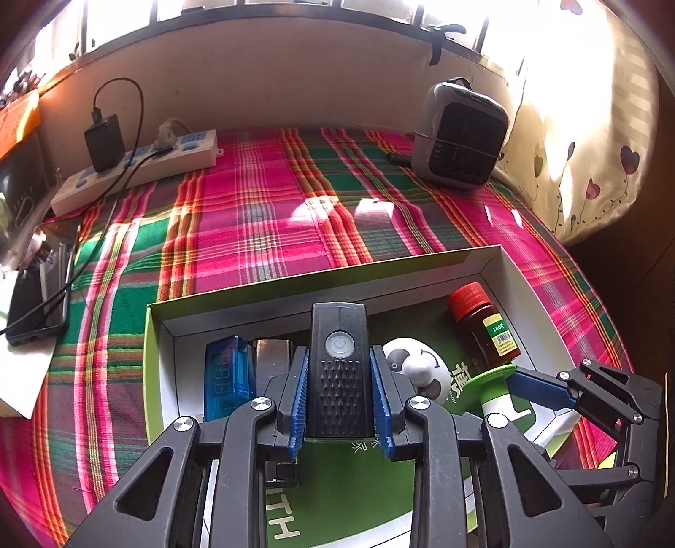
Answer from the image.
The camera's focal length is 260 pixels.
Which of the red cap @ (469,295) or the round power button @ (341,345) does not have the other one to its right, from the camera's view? the red cap
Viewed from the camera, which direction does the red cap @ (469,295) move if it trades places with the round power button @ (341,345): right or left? left
